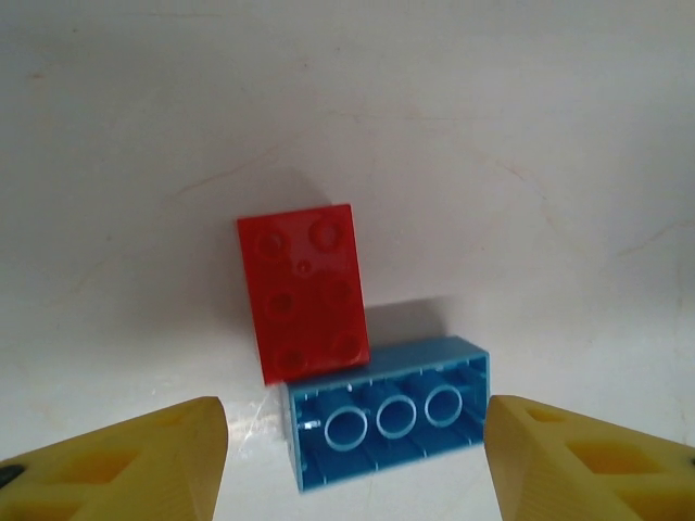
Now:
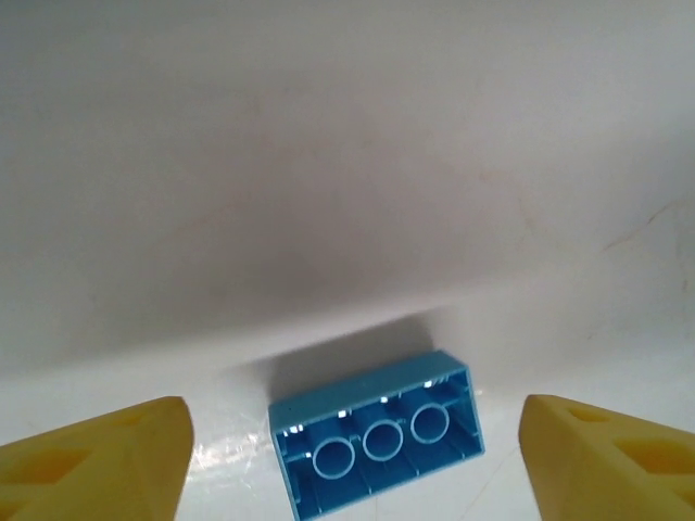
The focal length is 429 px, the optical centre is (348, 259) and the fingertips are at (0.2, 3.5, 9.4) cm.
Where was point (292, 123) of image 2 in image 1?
[341, 86]
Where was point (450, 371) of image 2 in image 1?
[470, 356]
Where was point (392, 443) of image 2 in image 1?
[405, 421]
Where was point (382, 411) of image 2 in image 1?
[397, 389]
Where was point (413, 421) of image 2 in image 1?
[427, 401]
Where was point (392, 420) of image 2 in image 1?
[408, 397]
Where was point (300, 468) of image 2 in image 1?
[307, 437]
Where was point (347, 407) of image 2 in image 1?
[365, 378]
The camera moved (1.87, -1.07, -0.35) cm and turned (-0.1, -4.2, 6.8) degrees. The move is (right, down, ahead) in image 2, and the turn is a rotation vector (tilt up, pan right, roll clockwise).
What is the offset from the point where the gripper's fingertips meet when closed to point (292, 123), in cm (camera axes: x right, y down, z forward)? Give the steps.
Match in image 1: (341, 86)
Lens distortion: small
With the camera's turn undone = (341, 86) rotated by (0.1, 4.2, -6.8) degrees = (352, 85)
Parallax in x = 352 - 292 = 60 px
Pixels from centre = 352 - 348 = 4 px
Depth = (focal length * move right - pixels from centre * move ahead) / parallax = (429 * 1.87 - 4 * (-0.35)) / 60 = (802.23 - (-1.4)) / 60 = 803.63 / 60 = 13.4 cm
Right of the camera = (x - centre x) * depth / focal length = (292 - 348) * 13.4 / 429 = -1.7 cm
Down from the camera = (y - centre y) * depth / focal length = (123 - 259) * 13.4 / 429 = -4.2 cm
Offset = (right, down, depth) - fingertips = (-1.7, -4.2, 13.4) - (0.2, 3.5, 9.4) = (-1.9, -7.7, 4.0) cm
Between the fingers? no
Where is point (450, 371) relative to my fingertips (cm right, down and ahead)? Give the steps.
Match in image 1: (470, 356)
Lens distortion: small
With the camera's turn undone = (470, 356) rotated by (0.1, 4.2, -6.8) degrees = (516, 340)
Parallax in x = 516 - 450 = 66 px
Pixels from centre = 516 - 348 = 168 px
Depth = (focal length * move right - pixels from centre * move ahead) / parallax = (429 * 1.87 - 168 * (-0.35)) / 66 = (802.23 - (-58.8)) / 66 = 861.03 / 66 = 13.0 cm
Right of the camera = (x - centre x) * depth / focal length = (450 - 348) * 13.0 / 429 = 3.1 cm
Down from the camera = (y - centre y) * depth / focal length = (371 - 259) * 13.0 / 429 = 3.4 cm
Offset = (right, down, depth) - fingertips = (3.1, 3.4, 13.0) - (0.2, 3.5, 9.4) = (2.9, -0.1, 3.6) cm
Between the fingers? no
